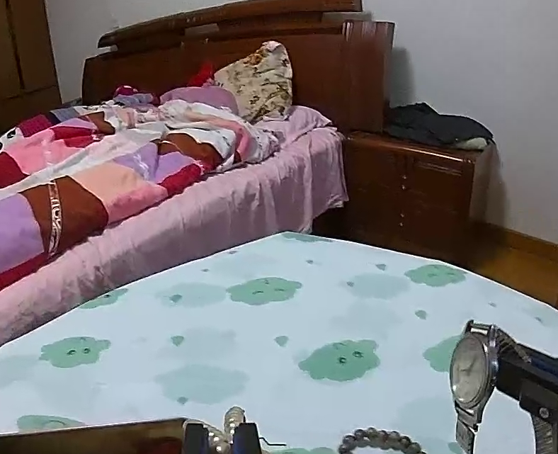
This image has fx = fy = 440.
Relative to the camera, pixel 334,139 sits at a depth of 66.7 in.
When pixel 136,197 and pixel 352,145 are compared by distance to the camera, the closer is pixel 136,197.
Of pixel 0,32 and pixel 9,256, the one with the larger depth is pixel 0,32.
